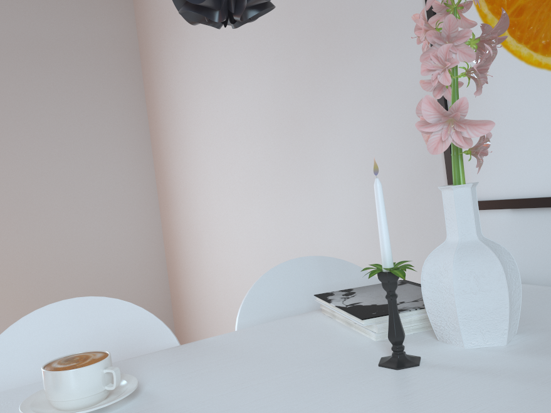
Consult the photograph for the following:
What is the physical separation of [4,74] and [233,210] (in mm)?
1535

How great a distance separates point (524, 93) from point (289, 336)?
0.70 m

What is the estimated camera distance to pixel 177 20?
2.74 metres

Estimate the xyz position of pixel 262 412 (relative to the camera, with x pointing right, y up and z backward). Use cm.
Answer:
(-2, -25, -68)

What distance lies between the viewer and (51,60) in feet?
10.0

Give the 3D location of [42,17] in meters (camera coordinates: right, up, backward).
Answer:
(-1.30, 1.05, -3.04)

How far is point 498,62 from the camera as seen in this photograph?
121 centimetres

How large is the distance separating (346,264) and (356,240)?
37 centimetres

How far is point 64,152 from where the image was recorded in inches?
121

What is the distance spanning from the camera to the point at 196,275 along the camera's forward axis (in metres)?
2.94

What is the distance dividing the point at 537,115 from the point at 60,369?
101 centimetres

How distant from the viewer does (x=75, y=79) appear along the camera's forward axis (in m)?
3.12

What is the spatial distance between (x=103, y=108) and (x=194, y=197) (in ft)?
2.82

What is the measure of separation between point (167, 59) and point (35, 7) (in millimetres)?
820

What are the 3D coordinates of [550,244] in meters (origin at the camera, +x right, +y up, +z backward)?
(0.57, -0.08, -1.18)

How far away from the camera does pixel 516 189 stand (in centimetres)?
122

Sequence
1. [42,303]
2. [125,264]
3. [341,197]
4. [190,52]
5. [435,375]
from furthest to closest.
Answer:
[125,264] > [42,303] > [190,52] > [341,197] > [435,375]

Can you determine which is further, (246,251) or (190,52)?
(190,52)

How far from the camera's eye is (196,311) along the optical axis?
301 centimetres

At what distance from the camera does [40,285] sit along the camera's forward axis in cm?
299

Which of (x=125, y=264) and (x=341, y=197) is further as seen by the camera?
(x=125, y=264)

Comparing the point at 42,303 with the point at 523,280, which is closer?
the point at 523,280

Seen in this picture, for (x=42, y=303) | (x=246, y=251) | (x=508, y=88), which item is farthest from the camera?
(x=42, y=303)
